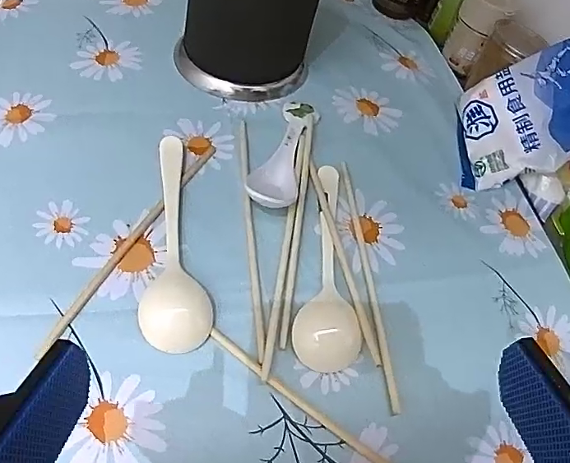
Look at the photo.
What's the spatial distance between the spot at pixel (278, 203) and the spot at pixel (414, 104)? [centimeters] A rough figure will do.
19 cm.
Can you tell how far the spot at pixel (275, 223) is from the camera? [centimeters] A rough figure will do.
34 cm.
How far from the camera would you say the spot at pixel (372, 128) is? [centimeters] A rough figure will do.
42 cm.
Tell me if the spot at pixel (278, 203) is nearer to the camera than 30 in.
Yes.
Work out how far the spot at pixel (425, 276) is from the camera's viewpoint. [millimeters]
341 mm.
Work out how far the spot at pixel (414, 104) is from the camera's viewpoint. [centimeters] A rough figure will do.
45 cm.
